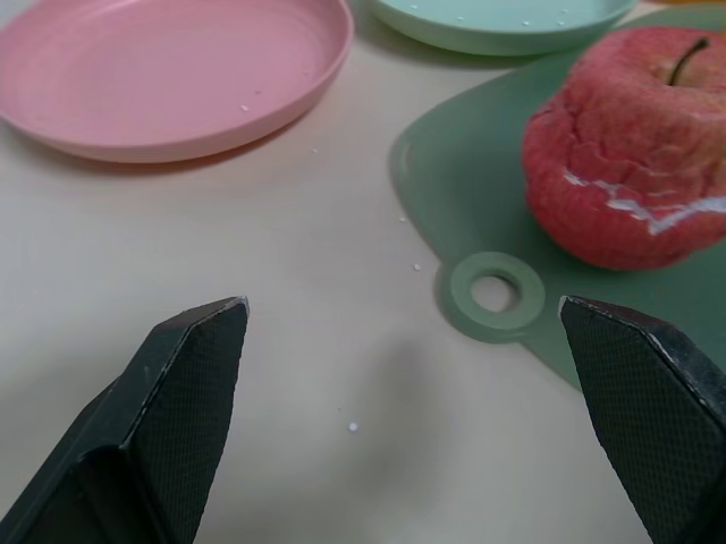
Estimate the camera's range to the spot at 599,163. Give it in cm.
roughly 13.7 centimetres
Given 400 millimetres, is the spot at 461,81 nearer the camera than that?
yes
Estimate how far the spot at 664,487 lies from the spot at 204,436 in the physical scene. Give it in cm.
roughly 7.3 centimetres
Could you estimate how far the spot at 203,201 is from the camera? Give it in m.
roughly 0.199 metres
